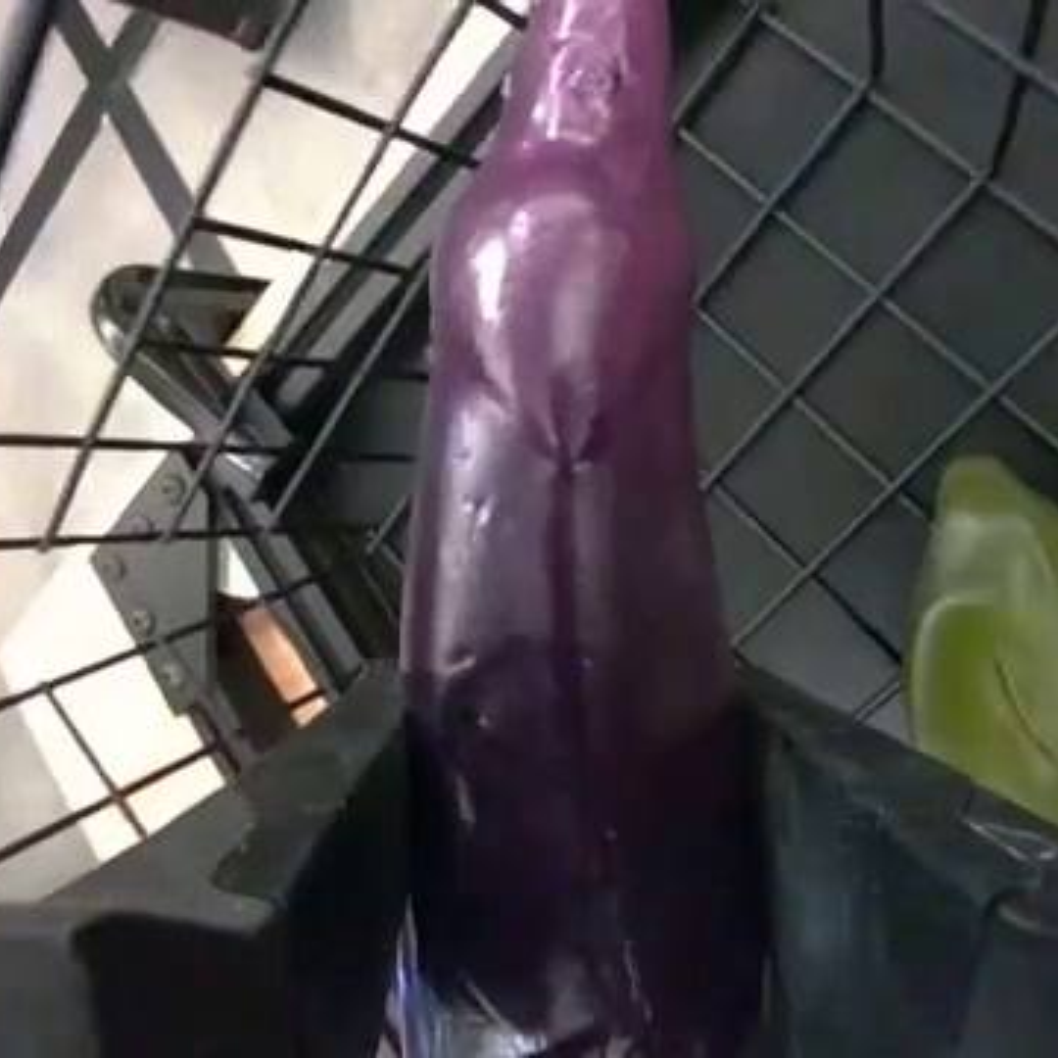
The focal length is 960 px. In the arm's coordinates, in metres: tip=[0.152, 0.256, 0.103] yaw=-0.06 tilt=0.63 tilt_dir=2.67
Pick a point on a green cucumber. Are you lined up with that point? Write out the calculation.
Green cucumber: pixel (1050, 692)
Spot straight below the gripper: (572, 703)
Offset right in the picture ≈ 0.043 m
Offset up in the picture ≈ -0.010 m
Picture right, in the arm's axes = (cos(yaw), sin(yaw)) = (cos(-0.06), sin(-0.06)) = (0.998, -0.060)
Picture up, in the arm's axes = (-sin(yaw), cos(yaw)) = (0.060, 0.998)
Move = offset right × picture right + offset up × picture up = 0.043 × (0.998, -0.060) + (-0.010) × (0.060, 0.998) = (0.042, -0.013) m
Goal = tip + move = (0.152, 0.256) + (0.042, -0.013) = (0.194, 0.243) m
Distance to move = √(0.042² + (-0.013)²) = 0.044 m
Lined up (within 0.02 m)? 0.044 ≥ 0.02, so no
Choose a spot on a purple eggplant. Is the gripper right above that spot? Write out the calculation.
Purple eggplant: pixel (562, 530)
Spot straight below the gripper: (572, 703)
Offset right in the picture ≈ 0.012 m
Offset up in the picture ≈ 0.023 m
Picture right, in the arm's axes = (cos(yaw), sin(yaw)) = (cos(-0.06), sin(-0.06)) = (0.998, -0.060)
Picture up, in the arm's axes = (-sin(yaw), cos(yaw)) = (0.060, 0.998)
Move = offset right × picture right + offset up × picture up = 0.012 × (0.998, -0.060) + 0.023 × (0.060, 0.998) = (0.013, 0.022) m
Goal = tip + move = (0.152, 0.256) + (0.013, 0.022) = (0.165, 0.278) m
Distance to move = √(0.013² + 0.022²) = 0.026 m
Lined up (within 0.02 m)? 0.026 ≥ 0.02, so no
